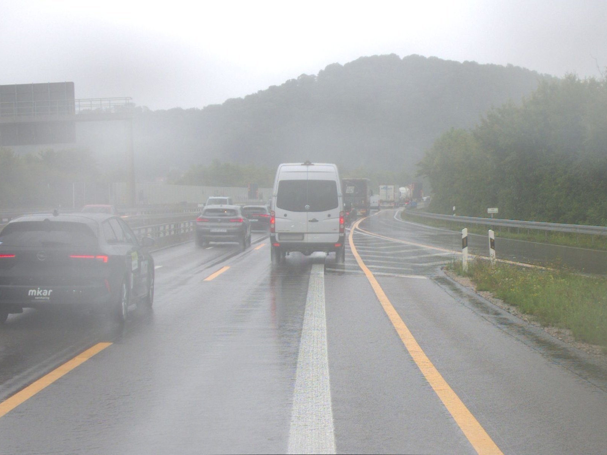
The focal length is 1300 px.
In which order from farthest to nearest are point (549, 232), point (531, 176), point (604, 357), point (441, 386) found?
1. point (531, 176)
2. point (549, 232)
3. point (604, 357)
4. point (441, 386)

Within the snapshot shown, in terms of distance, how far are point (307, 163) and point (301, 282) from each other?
119 inches

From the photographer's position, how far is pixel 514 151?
262ft

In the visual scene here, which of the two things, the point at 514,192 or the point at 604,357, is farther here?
the point at 514,192

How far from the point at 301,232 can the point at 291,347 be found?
2922mm

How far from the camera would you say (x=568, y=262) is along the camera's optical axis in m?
26.7

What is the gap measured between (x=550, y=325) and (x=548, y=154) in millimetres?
55389

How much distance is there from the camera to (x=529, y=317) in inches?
727

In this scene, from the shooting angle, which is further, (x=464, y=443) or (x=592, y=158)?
(x=592, y=158)

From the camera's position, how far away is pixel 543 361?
42.8 feet

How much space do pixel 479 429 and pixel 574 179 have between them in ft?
175

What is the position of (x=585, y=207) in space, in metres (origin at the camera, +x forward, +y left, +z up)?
(60.99, -13.23, 0.91)

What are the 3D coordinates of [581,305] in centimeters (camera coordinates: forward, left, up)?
(1827, -391, -108)

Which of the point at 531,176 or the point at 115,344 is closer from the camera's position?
the point at 115,344

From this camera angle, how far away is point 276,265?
33.6m

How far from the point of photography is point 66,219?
609 inches

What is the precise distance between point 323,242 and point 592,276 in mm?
9842

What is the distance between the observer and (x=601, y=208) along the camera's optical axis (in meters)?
59.7

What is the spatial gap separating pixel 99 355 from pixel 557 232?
42.0 meters

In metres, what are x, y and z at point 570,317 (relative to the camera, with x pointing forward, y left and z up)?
(17.41, -3.58, -1.20)

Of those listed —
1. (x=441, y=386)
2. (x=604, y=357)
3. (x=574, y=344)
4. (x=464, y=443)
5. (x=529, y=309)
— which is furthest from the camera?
(x=529, y=309)

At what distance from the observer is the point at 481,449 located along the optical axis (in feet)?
26.7

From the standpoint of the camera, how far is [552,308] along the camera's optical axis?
1810 centimetres
